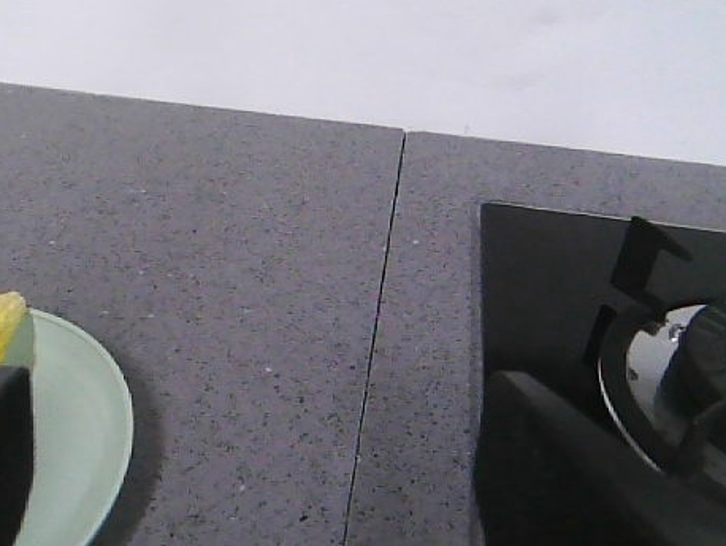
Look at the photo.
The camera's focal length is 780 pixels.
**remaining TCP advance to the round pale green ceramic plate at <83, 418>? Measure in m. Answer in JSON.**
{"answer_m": 0.232}

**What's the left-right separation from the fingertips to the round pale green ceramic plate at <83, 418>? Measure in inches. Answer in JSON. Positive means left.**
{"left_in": 3.4}

